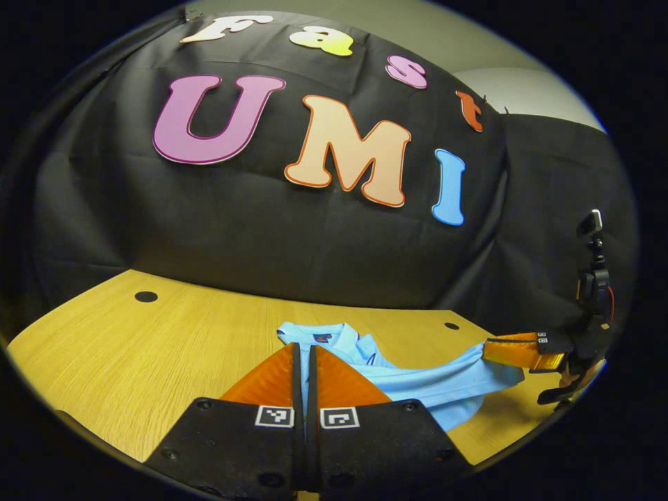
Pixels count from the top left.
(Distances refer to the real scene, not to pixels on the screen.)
> Measure the spot at (408, 198) to the spot at (358, 266), straight line.
Approximately 24.1 cm.
> What is the distance between the camera and the spot at (408, 198)?
Approximately 54.8 cm.
> Which is the closer of the two, the spot at (392, 344) or the spot at (488, 292)?
The spot at (392, 344).
> Where along the depth axis is the spot at (358, 266), counting from the camera?
Approximately 55.0 cm.
> What is the distance between the spot at (488, 292) and the spot at (147, 268), measured point to point?
Approximately 101.3 cm.
> How far away from the viewer does the spot at (287, 214) sit?
Approximately 47.1 cm.
